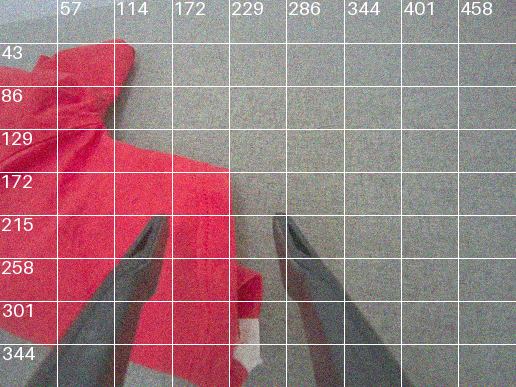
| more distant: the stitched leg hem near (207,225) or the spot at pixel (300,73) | The spot at pixel (300,73). |
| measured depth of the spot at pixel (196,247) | 12.7 cm. |
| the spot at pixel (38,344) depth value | 12.6 cm. |
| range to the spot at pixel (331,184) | 15.2 cm. |
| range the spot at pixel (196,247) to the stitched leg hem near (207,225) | 1.2 cm. |
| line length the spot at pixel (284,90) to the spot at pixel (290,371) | 16.4 cm. |
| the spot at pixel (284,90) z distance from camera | 18.4 cm. |
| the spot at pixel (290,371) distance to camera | 12.1 cm. |
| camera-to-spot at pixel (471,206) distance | 14.4 cm. |
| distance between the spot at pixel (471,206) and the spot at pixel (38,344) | 23.8 cm. |
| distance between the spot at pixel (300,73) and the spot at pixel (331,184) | 8.9 cm. |
